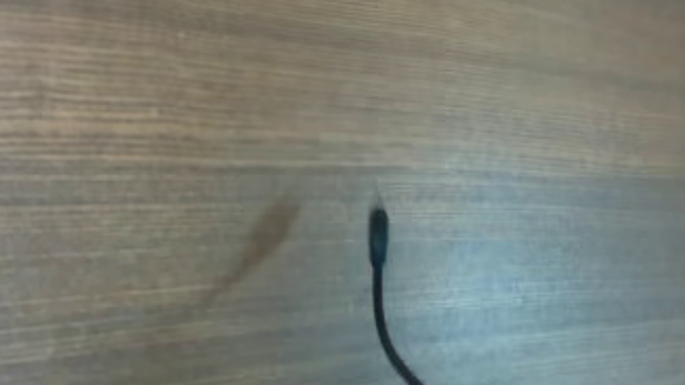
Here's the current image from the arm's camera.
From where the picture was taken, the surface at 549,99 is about 35.3 centimeters away.
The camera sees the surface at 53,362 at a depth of 23.0 centimeters.
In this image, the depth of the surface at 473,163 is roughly 32.5 centimeters.
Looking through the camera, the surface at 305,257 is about 27.8 centimeters away.
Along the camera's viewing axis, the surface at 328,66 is 29.3 centimeters out.
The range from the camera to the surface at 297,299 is 27.4 centimeters.
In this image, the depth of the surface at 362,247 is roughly 29.1 centimeters.
